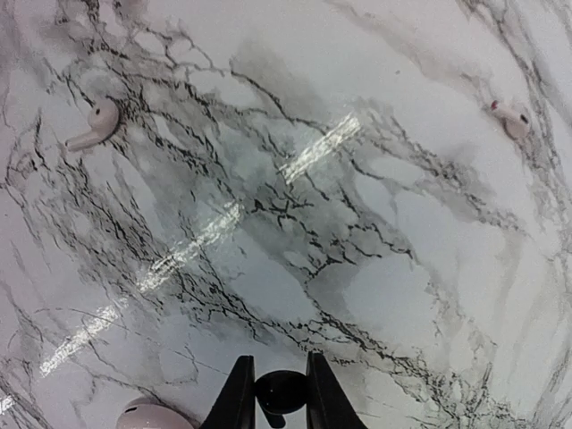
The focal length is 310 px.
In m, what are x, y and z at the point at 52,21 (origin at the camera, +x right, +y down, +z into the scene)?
(-0.132, -0.112, 0.122)

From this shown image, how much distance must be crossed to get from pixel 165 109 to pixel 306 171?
7.1cm

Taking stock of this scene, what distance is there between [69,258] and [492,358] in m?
0.258

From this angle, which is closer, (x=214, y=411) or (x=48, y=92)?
(x=214, y=411)

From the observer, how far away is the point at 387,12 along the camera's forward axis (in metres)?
0.131

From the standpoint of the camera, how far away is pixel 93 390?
14.0 centimetres

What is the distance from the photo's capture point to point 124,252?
0.135 m

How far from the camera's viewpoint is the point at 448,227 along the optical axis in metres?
0.141

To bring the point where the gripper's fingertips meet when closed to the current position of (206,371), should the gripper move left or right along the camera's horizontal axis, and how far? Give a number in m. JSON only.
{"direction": "left", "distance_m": 0.038}

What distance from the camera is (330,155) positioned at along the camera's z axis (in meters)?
0.135

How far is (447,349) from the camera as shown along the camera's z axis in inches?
5.79

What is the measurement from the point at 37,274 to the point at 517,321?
11.51 inches

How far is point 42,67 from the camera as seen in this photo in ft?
0.407

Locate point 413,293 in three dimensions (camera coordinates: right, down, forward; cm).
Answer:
(6.9, 4.1, 14.3)

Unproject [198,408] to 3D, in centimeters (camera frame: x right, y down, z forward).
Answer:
(-4.4, 10.9, 14.3)

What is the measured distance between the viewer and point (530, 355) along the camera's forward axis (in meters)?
0.153

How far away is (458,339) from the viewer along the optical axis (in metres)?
0.147

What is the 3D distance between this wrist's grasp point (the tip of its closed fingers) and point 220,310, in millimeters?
54

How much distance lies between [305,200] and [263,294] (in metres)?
0.047

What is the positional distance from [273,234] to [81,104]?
0.117 metres

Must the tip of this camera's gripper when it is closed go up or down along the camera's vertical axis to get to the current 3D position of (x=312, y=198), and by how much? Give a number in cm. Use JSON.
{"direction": "up", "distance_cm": 5.8}

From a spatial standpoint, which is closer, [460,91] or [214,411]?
[214,411]

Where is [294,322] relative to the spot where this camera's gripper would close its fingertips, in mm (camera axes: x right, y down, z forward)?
(7, 1, 47)

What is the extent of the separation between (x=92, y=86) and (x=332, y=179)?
0.128 meters
